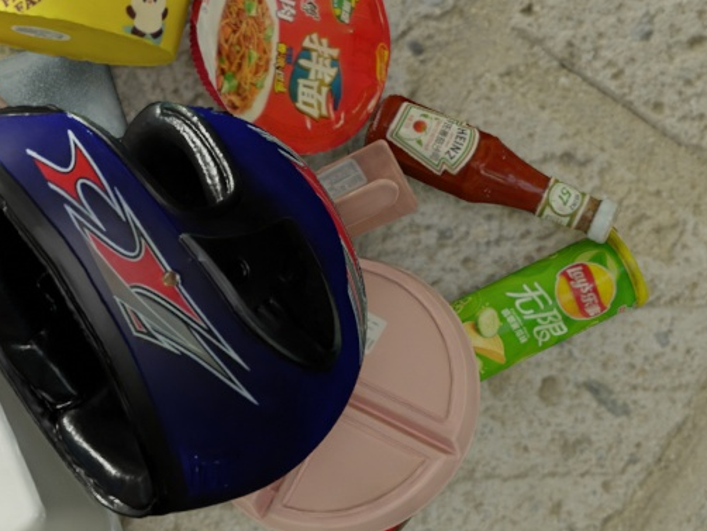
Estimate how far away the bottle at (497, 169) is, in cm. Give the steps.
Edge pixels: (372, 122), (612, 225)
Real size ≈ 20.9 cm
Apparent size = √((612 − 372)² + (225 − 122)²) = 261 px
Focal length ≈ 1290 px
Distance from the camera = focal length × real size ÷ apparent size = 1290 × 20.9 ÷ 261 = 103.3 cm
